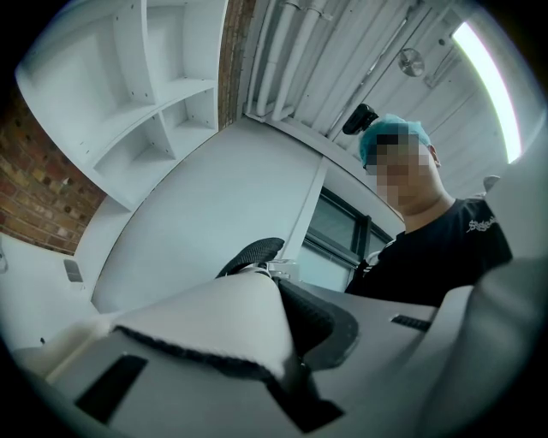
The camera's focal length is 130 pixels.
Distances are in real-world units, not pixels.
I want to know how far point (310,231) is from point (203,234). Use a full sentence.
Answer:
A string stretched from point (310,231) to point (203,234) would measure 38 inches.
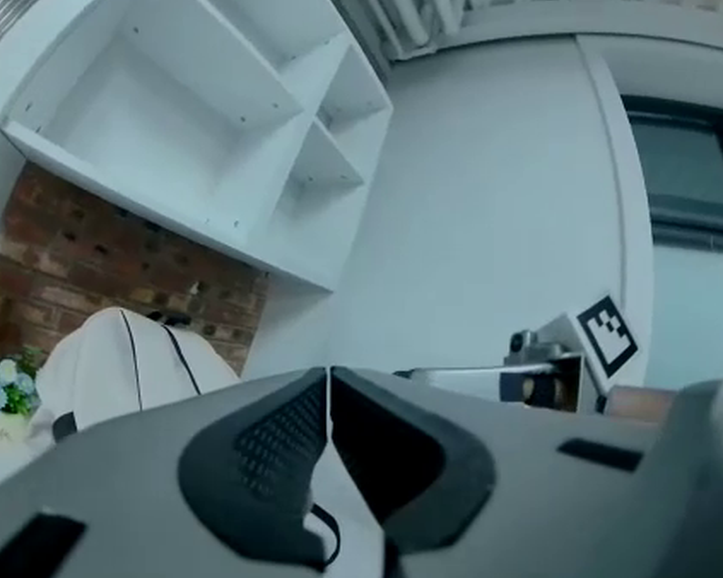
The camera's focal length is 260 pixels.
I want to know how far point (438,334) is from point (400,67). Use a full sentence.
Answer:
A string stretched from point (438,334) to point (400,67) would measure 61 inches.
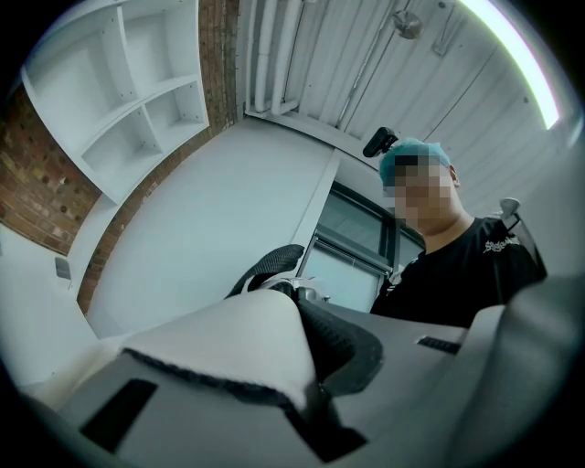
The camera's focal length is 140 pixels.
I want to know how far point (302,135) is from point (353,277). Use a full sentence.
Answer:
A string stretched from point (302,135) to point (353,277) would measure 59 inches.
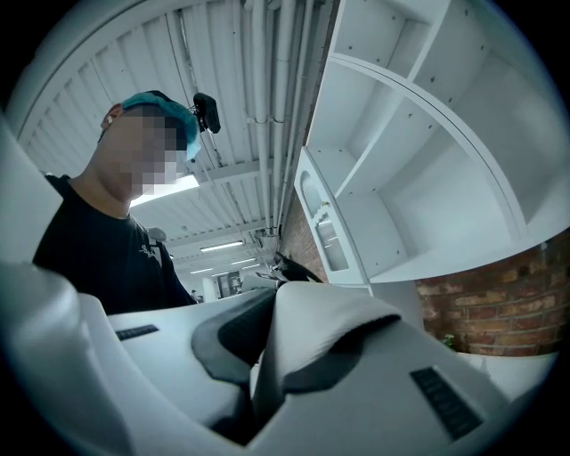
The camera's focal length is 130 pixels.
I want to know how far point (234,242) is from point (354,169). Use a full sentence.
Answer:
A string stretched from point (234,242) to point (354,169) would measure 137 inches.
